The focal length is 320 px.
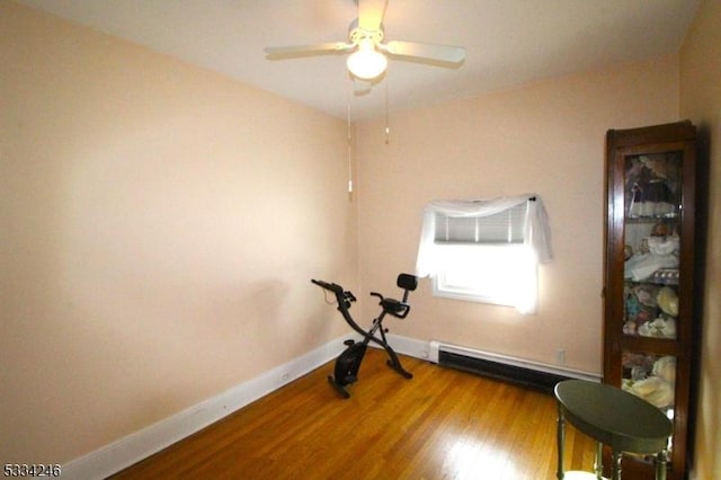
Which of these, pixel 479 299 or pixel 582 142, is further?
pixel 479 299

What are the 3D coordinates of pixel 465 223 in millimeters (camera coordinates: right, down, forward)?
(1056, -164, 3215)

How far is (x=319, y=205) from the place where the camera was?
3.38 meters

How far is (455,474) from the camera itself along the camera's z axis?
1882 mm

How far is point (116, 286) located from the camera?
6.45 ft

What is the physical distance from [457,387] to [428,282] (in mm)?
1044

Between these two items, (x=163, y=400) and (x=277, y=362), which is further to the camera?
(x=277, y=362)

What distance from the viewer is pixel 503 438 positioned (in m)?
2.19

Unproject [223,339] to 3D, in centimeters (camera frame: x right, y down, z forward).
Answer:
(-107, 78, 251)

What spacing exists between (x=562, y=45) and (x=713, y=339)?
6.26ft

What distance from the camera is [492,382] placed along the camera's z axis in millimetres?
2936

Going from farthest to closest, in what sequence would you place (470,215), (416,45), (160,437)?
(470,215) → (160,437) → (416,45)

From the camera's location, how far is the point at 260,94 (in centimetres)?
275

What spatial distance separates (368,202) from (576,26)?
2.36 meters

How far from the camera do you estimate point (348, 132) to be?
12.2ft

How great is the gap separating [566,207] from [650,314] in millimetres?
1058

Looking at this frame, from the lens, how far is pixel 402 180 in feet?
11.5

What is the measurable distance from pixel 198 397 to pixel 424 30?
2.92m

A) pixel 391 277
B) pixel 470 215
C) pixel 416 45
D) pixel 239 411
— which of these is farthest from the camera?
pixel 391 277

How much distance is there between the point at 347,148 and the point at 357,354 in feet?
7.43

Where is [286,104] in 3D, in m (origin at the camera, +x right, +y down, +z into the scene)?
(-0.68, -1.26, 2.97)

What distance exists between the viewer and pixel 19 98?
163 cm

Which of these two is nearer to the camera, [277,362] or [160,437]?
[160,437]
